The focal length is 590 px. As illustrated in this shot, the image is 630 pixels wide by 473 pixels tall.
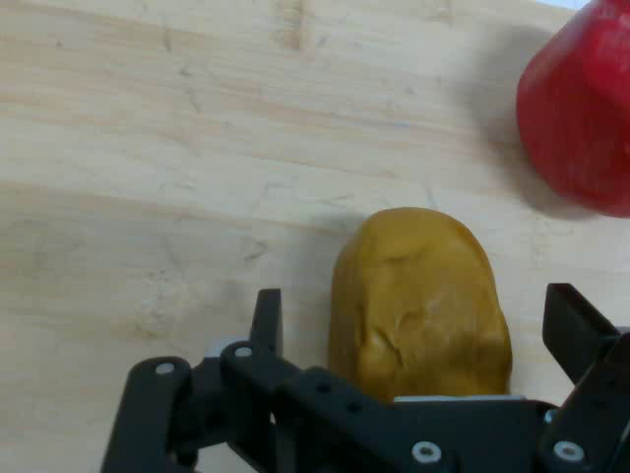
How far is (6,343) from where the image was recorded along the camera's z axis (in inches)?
7.76

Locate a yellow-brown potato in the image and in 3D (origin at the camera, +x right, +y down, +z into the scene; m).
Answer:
(422, 302), at (0.030, 0.019, 0.167)

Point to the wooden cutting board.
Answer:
(147, 148)

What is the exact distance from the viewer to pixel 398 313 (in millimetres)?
165

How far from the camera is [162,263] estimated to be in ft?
0.689

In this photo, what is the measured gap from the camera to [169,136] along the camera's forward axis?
22.3cm

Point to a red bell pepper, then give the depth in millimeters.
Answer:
[582, 118], 206 millimeters

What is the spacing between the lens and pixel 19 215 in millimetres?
209

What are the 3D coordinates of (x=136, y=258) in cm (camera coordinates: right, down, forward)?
(-6.3, 0.8, 20.9)

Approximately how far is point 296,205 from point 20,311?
0.330ft

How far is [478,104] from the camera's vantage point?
0.245 m

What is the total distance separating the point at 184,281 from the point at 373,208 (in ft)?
0.245

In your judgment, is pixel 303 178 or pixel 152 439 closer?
pixel 152 439

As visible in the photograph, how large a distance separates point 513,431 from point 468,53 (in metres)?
0.183

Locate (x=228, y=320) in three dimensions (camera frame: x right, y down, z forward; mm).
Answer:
(-30, 29, 206)

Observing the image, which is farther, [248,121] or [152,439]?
[248,121]

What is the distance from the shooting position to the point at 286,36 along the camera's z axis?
0.241 metres

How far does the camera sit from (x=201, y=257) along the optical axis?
0.211 m

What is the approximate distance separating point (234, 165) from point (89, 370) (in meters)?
0.087

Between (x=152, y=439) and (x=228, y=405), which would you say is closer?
(x=152, y=439)
